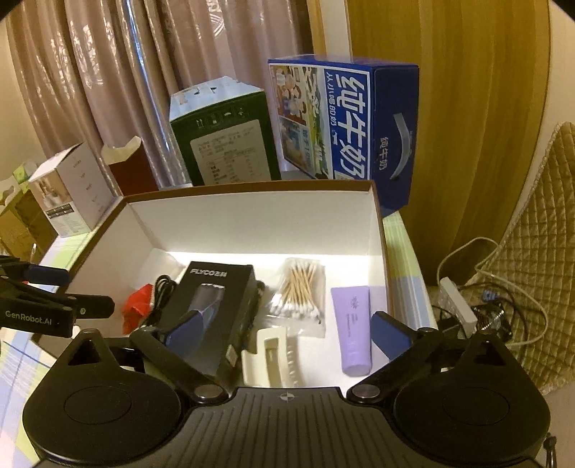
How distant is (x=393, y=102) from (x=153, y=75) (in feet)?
4.086

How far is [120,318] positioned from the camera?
32.3cm

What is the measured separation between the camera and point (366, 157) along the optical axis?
1.062 ft

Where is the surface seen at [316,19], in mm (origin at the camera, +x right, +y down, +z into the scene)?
(83, -654, 559)

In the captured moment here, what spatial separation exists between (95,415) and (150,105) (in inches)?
57.50

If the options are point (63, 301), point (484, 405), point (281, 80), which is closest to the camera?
point (484, 405)

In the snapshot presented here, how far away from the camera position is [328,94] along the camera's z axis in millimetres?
324

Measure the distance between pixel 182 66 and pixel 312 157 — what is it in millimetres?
1041

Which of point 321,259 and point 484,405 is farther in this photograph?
point 321,259

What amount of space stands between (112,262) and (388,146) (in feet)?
1.316

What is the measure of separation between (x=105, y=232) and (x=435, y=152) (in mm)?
609

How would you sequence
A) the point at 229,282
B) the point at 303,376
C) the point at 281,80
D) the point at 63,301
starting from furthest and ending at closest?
the point at 281,80, the point at 229,282, the point at 303,376, the point at 63,301

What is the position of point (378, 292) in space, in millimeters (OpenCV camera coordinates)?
(82, 38, 230)

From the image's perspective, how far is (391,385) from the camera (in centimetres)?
5.9

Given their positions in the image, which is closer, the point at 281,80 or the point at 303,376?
the point at 303,376

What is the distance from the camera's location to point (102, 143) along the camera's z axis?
1.213 metres

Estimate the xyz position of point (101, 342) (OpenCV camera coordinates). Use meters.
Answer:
(-0.059, 0.030, 0.067)

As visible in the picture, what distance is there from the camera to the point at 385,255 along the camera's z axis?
206mm

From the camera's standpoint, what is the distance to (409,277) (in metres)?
0.316

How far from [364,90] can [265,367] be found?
31.5 centimetres

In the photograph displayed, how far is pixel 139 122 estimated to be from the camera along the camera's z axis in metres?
1.170

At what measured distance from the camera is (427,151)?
47.5 cm
